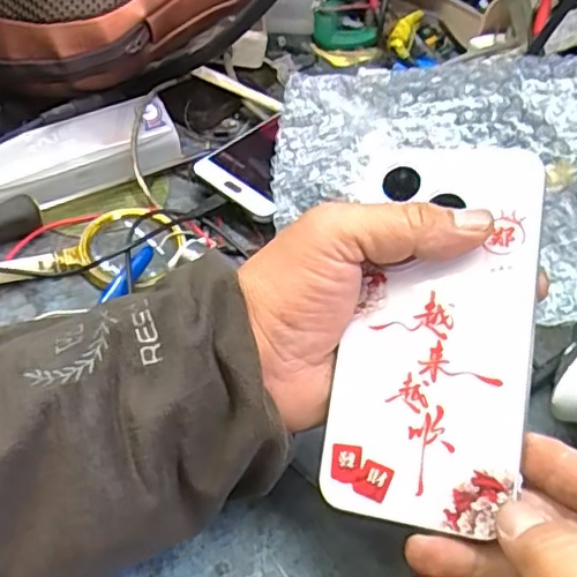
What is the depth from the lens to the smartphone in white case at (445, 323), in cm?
28.2
